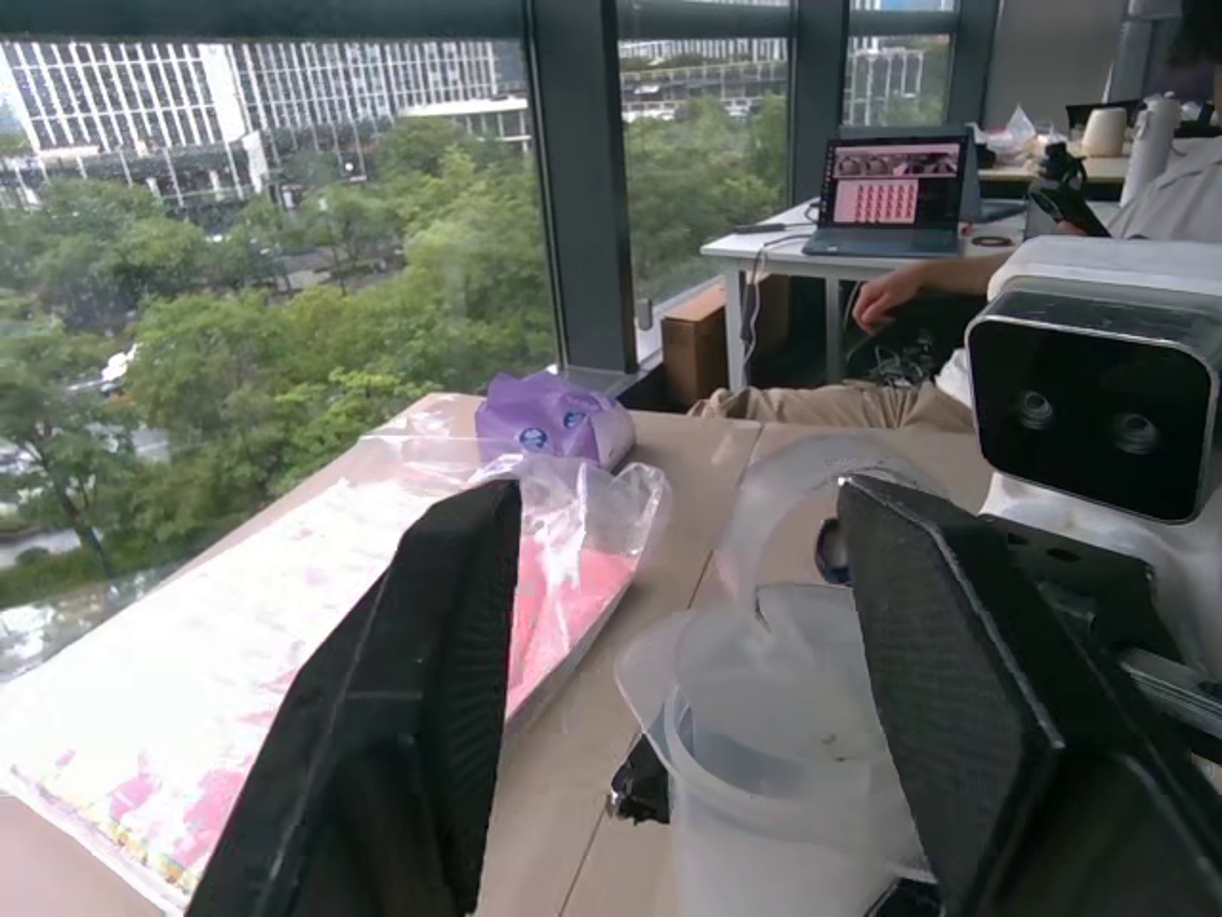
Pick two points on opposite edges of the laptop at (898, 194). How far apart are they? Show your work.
Real span ≈ 26.0 cm
Opposite edges: (821, 194), (963, 194)
Span in the image = 963 − 821 = 142 px
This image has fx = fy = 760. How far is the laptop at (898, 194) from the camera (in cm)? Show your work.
Depth = focal length × real span / span in the image = 760 × 26.0 / 142 = 139.2 cm
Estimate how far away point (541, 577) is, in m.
0.51
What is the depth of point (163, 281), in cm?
103.2
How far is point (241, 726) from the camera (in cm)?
35.7
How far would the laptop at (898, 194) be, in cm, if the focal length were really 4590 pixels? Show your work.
Depth = focal length × real span / span in the image = 4590 × 26.0 / 142 = 840.4 cm
